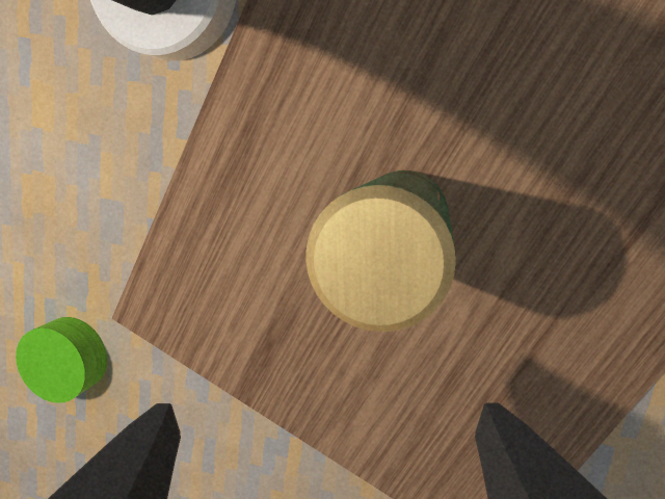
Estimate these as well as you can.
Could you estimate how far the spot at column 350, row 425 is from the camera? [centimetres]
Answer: The camera is 32.8 cm from the spot at column 350, row 425.
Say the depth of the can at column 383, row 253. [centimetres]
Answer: I'd estimate 16.1 cm.
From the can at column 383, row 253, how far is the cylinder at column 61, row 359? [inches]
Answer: My estimate is 11.5 in.
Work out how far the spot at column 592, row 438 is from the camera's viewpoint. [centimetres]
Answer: Close to 29.3 cm.
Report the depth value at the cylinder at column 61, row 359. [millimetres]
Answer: It's 344 mm away.
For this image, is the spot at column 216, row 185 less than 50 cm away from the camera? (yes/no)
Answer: yes
